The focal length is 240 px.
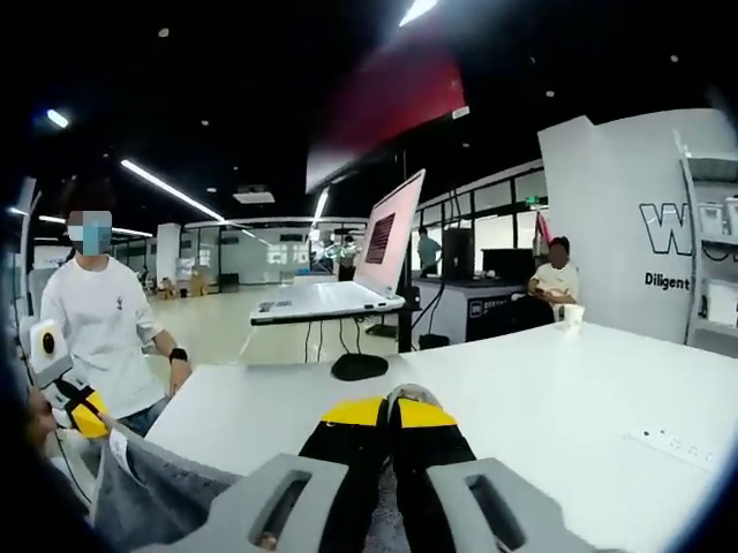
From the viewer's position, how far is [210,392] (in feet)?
0.96

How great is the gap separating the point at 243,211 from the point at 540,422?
250.97 inches

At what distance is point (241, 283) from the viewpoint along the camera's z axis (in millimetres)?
5291

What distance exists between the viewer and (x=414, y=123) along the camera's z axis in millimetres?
346

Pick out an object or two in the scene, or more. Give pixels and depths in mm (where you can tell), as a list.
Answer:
- white shirt (110, 328)
- open laptop (334, 294)
- black mouse (360, 366): 408 mm
- towel (150, 490)
- white power strip (675, 447)
- paper cup (573, 313): 582 mm

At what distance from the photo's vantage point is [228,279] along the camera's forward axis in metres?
5.19

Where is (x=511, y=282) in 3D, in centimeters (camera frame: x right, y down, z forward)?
(133.1, -4.8, 226.0)

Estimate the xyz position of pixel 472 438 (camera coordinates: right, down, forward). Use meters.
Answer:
(0.105, 0.175, 0.229)

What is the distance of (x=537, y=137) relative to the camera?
2.19 meters

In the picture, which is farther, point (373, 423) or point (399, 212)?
point (399, 212)

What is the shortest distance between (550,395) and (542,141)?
304.0 centimetres

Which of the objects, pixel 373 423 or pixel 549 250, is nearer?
pixel 373 423

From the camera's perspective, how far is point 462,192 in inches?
176.78

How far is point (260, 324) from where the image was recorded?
350mm

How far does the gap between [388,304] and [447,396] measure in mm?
182

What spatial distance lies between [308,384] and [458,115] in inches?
19.25

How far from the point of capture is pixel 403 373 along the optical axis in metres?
0.42

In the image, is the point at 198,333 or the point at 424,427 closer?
the point at 424,427
